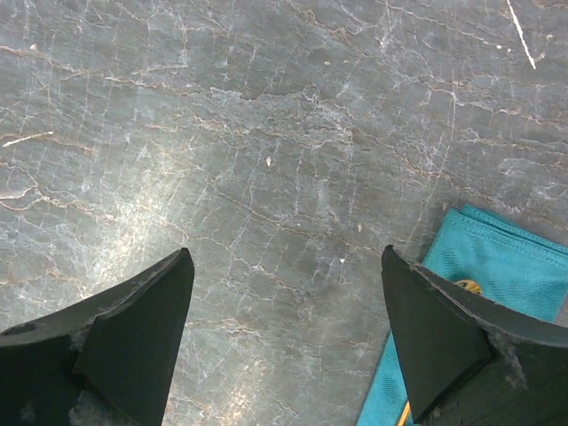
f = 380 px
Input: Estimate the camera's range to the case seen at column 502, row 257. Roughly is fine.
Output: Roughly 232 mm from the viewpoint.
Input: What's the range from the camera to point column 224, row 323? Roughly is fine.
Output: About 249 mm from the camera.
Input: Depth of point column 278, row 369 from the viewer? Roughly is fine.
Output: Somewhere near 249 mm.
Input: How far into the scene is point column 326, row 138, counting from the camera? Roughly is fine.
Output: The depth is 249 mm.
